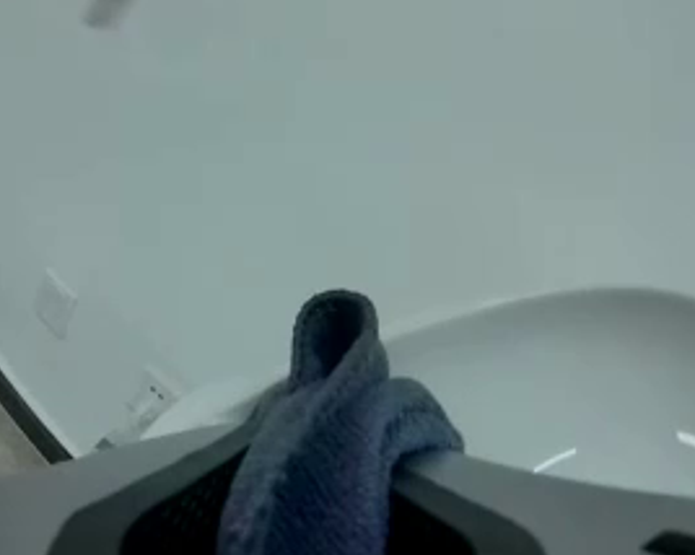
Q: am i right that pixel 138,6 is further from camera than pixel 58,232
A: no
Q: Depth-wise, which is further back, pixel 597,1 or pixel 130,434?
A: pixel 130,434
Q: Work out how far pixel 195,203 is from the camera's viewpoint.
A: 46.6 centimeters
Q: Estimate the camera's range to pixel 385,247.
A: 42.6 centimeters
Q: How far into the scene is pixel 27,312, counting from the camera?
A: 57.9 centimeters
